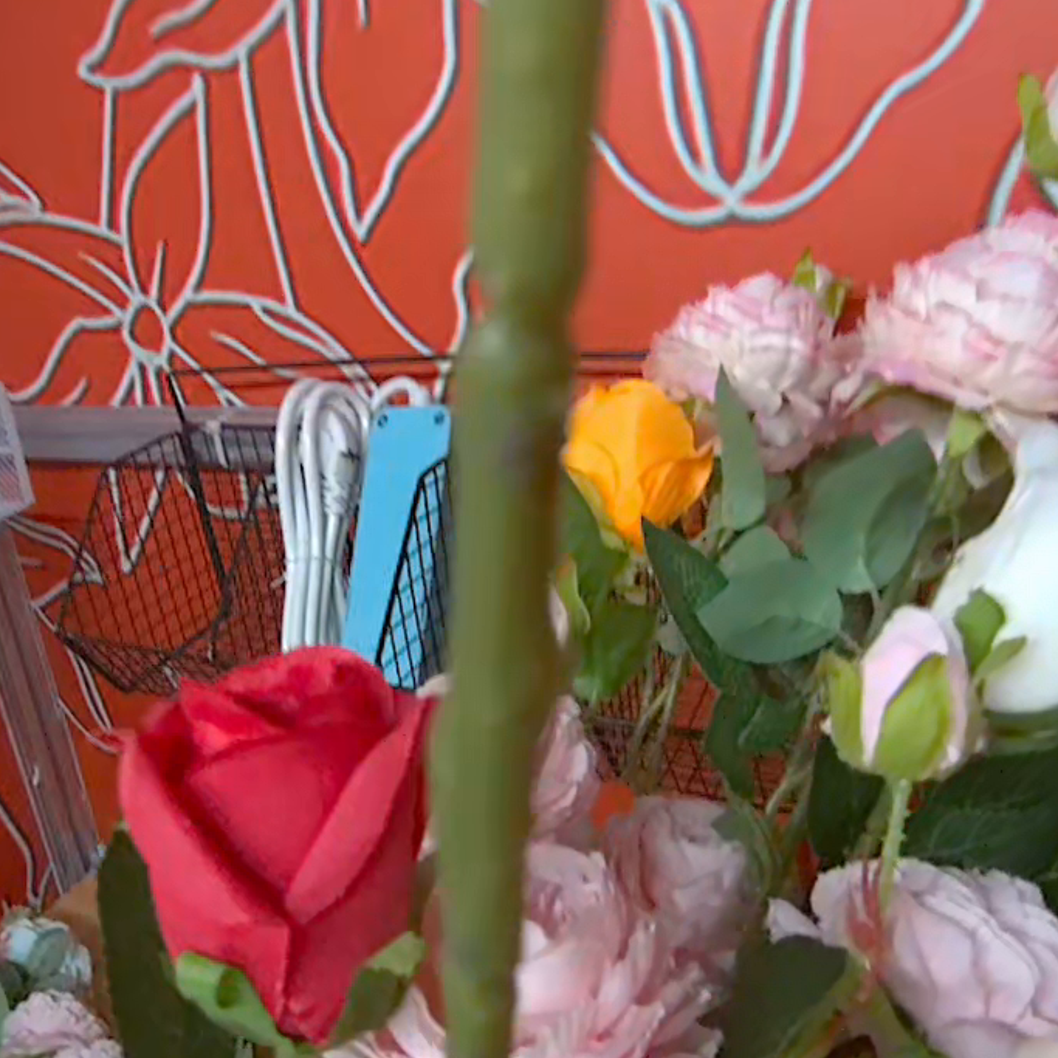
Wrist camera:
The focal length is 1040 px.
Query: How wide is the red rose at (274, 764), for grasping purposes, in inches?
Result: 1.9 inches.
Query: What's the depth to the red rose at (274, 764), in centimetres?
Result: 14.8 centimetres.
